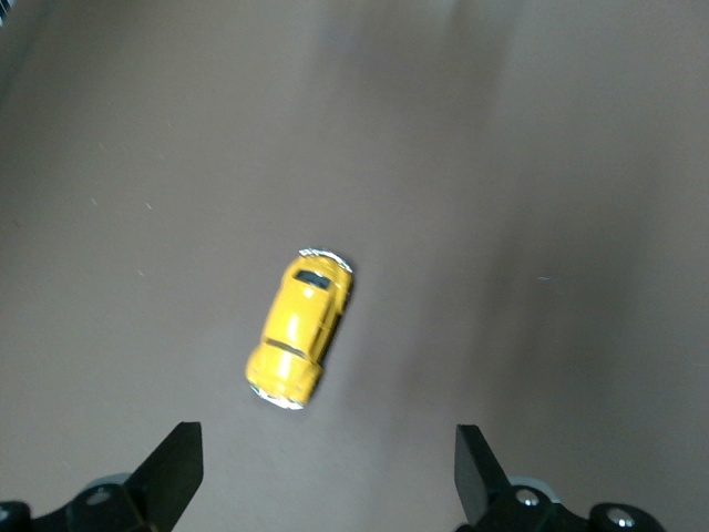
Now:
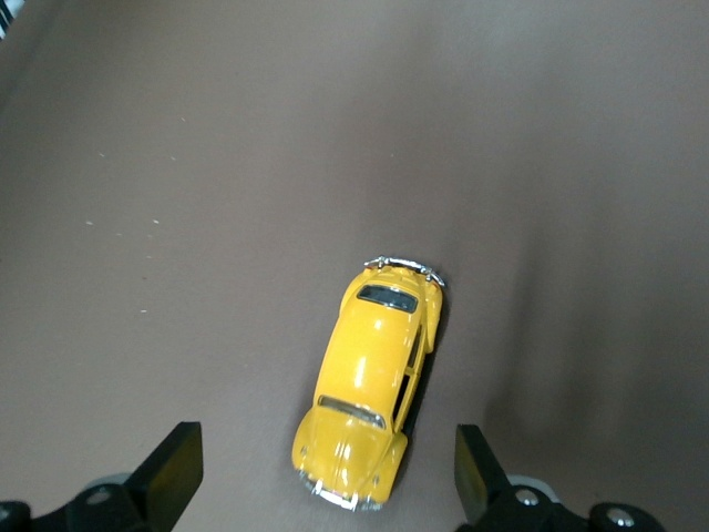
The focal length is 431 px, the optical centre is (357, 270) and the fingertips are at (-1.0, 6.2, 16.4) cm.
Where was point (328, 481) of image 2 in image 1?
[268, 390]
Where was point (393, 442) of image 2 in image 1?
[312, 368]
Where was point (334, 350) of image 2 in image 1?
[275, 310]
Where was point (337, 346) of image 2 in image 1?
[277, 308]
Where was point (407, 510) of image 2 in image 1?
[318, 409]
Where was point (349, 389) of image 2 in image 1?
[284, 335]
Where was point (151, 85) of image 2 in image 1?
[143, 90]
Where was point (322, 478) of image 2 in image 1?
[265, 385]
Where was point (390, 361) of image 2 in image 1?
[311, 320]
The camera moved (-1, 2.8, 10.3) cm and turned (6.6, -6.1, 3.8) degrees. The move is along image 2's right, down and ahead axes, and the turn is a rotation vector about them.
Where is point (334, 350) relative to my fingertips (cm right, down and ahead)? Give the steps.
Same point in image 1: (275, 310)
Lens distortion: small
With the camera's turn undone = (275, 310) rotated by (-6.6, 6.1, -3.8) degrees = (325, 364)
Disparity in y = 364 - 350 = 14 px
Pixels from centre = 364 - 270 = 94 px
Depth = (focal length * move down - pixels from centre * move ahead) / disparity = (431 * 2.8 - 94 * 10.3) / 14 = (1206.8 - 968.2) / 14 = 238.6 / 14 = 17.0 cm
Right of the camera = (x - centre x) * depth / focal length = (334 - 357) * 17.0 / 431 = -0.9 cm
Down from the camera = (y - centre y) * depth / focal length = (350 - 270) * 17.0 / 431 = 3.2 cm
From the fingertips = (right, down, depth) - fingertips = (-0.9, 3.2, 17.0) - (-1.0, 6.2, 16.4) = (0.1, -3.0, 0.6) cm
Would the fingertips close on that exact spot? no
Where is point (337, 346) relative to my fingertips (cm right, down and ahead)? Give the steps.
Same point in image 1: (277, 308)
Lens distortion: small, but there's too little parallax to triangulate reliably
Depth: about 17.9 cm
Right of the camera = (x - centre x) * depth / focal length = (337 - 357) * 17.9 / 431 = -0.8 cm
Down from the camera = (y - centre y) * depth / focal length = (346 - 270) * 17.9 / 431 = 3.2 cm
From the fingertips = (right, down, depth) - fingertips = (-0.8, 3.2, 17.9) - (-1.0, 6.2, 16.4) = (0.2, -3.0, 1.5) cm
Would the fingertips close on that exact spot? no
